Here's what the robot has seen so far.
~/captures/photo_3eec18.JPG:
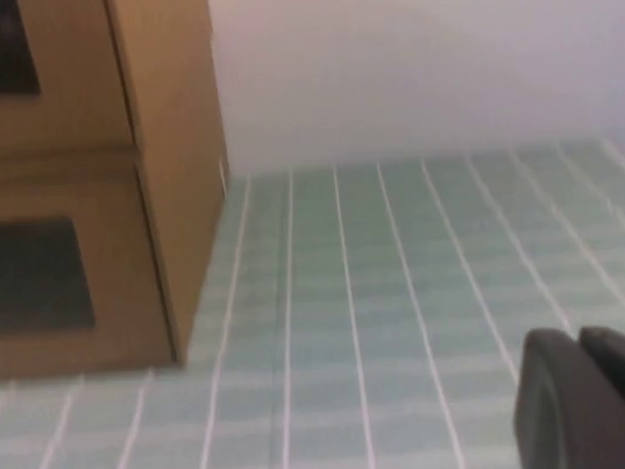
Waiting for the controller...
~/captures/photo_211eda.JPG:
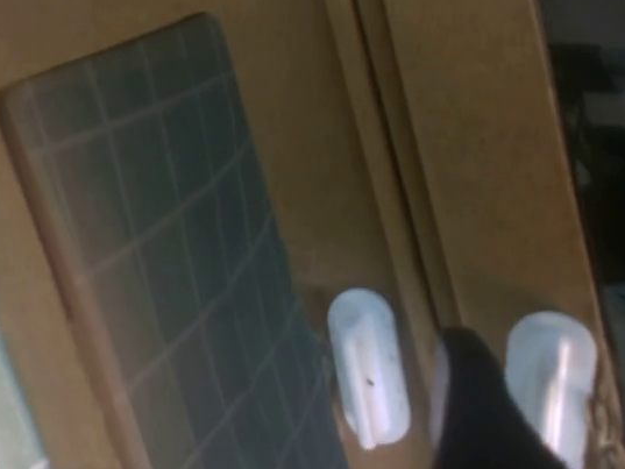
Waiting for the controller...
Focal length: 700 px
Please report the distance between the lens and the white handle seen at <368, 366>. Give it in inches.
6.2 inches
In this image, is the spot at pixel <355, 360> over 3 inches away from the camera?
yes
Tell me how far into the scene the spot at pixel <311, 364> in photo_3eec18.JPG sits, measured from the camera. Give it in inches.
18.5 inches
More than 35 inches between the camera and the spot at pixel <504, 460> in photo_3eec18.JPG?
no
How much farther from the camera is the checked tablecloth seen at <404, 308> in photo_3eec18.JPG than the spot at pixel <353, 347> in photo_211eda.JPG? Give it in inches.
14.3 inches
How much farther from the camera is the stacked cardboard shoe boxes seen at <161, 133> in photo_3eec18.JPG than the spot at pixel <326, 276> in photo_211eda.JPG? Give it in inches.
12.1 inches
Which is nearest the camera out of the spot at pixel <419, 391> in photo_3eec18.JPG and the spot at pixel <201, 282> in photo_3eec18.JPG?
the spot at pixel <419, 391> in photo_3eec18.JPG
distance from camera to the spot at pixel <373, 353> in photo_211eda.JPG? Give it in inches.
6.2 inches
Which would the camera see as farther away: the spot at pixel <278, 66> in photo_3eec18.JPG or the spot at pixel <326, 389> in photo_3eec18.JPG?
the spot at pixel <278, 66> in photo_3eec18.JPG
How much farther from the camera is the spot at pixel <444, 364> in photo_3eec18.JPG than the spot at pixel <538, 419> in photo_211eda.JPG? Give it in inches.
12.8 inches
